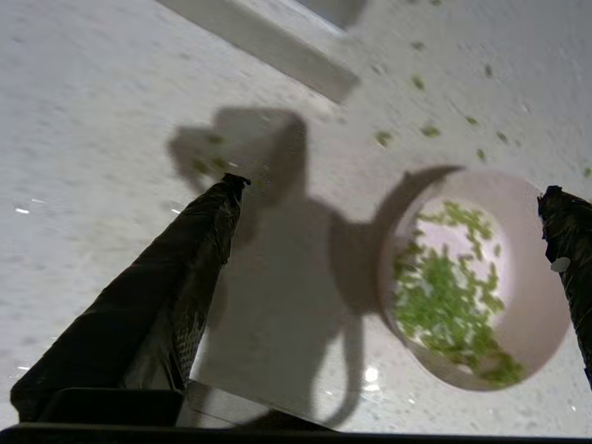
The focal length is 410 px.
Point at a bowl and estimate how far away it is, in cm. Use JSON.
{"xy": [472, 290], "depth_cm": 26.0}
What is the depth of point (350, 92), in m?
0.247
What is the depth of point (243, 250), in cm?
22.2
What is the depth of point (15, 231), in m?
0.188
